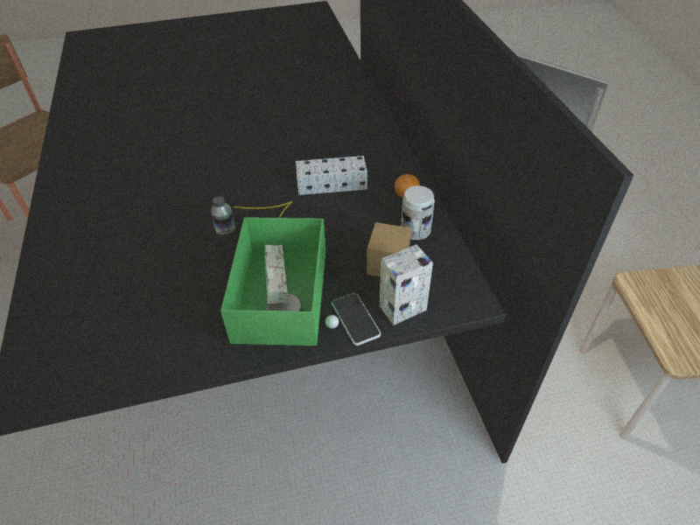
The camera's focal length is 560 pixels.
distance from camera to the box at <385, 244>? (in meters) Roughly is fine. Use a full sentence. In this image, the depth of the box at <385, 244> is roughly 1.4 m.
nearer the camera? the phone at <355, 318> or pixel <256, 384>
Use a full sentence. Comparing the phone at <355, 318> and pixel <256, 384>, the smaller distance from the camera belongs to the phone at <355, 318>.
What is the depth value of pixel <298, 360>? (in meters) Roughly is fine. Tell me briefly. The picture puts pixel <298, 360> at a depth of 1.3 m.
What's the distance to the bottle at <222, 218> from the camera position? (in meters) Roughly is fine. Tell me briefly. The depth of the bottle at <222, 218> is 1.5 m.
Which of pixel <138, 153> or pixel <422, 222> is the shorter distance from the camera? Use a full sentence. In this photo, of pixel <138, 153> and pixel <422, 222>, the one closer to the camera is pixel <422, 222>.
Is pixel <417, 302> at less than 0.91 m from the camera? (yes/no) no
Any idea how far the phone at <355, 318> is from pixel <422, 222>? (in meters) Roughly is fine. Use a full sentence. Measured point to point, the phone at <355, 318> and pixel <422, 222> are 0.3 m apart.
What's the distance from my viewpoint to pixel <405, 283>? (in meters) Roughly is fine. Use a full sentence. Seen from the camera, pixel <405, 283> lies at a depth of 1.2 m.
